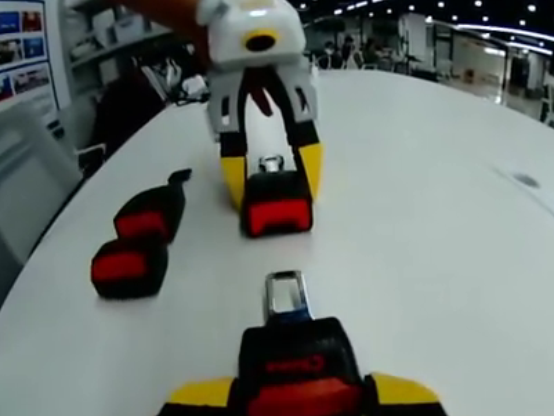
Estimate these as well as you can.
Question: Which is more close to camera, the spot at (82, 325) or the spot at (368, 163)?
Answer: The spot at (82, 325)

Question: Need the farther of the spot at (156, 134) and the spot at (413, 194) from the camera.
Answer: The spot at (156, 134)

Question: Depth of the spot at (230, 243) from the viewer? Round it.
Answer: About 0.22 m

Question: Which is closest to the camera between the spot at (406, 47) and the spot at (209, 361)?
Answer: The spot at (209, 361)

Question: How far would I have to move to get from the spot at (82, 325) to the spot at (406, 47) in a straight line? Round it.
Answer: About 6.95 m

